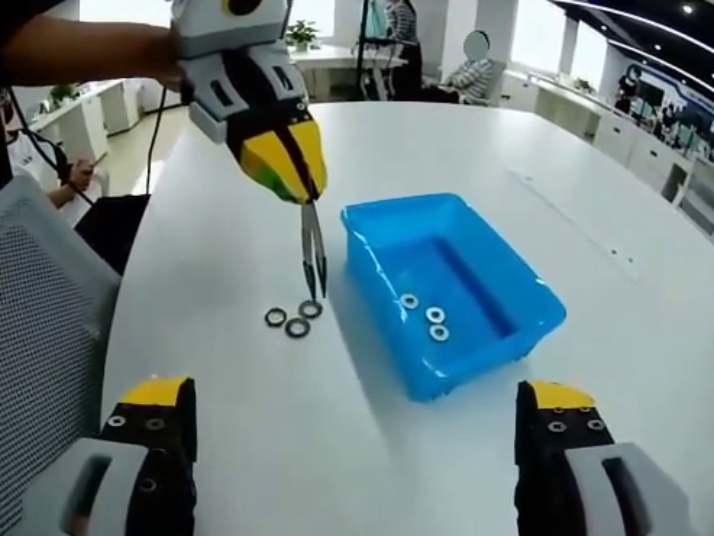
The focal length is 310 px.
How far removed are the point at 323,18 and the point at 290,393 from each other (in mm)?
4372

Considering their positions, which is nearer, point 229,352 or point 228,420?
point 228,420

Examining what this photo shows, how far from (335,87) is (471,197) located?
2661mm

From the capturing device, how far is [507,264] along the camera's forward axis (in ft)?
0.765

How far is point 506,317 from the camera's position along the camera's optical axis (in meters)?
0.235

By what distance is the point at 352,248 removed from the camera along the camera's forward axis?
0.841ft

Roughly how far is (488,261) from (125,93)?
13.893 feet

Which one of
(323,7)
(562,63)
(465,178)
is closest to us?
(465,178)

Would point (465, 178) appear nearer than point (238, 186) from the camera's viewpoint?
No

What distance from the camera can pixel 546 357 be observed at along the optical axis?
214mm

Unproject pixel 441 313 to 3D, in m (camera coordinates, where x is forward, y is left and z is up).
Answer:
(0.241, -0.068, -0.038)

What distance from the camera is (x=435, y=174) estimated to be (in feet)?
1.420

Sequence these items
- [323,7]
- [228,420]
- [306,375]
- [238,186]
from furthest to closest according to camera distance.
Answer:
[323,7] > [238,186] > [306,375] > [228,420]

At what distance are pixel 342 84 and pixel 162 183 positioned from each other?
259.6 cm

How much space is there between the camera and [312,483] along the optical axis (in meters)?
0.148

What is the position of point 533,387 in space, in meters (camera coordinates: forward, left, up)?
(0.095, -0.065, -0.046)

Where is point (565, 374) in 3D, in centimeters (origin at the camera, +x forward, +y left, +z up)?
(20.0, -17.1, -9.2)

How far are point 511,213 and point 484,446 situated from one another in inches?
12.09

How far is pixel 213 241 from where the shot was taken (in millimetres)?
298

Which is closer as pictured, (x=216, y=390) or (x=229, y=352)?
(x=216, y=390)

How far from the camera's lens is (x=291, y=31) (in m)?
2.312

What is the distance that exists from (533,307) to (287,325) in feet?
0.629

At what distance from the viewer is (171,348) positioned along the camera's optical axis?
20.3 cm
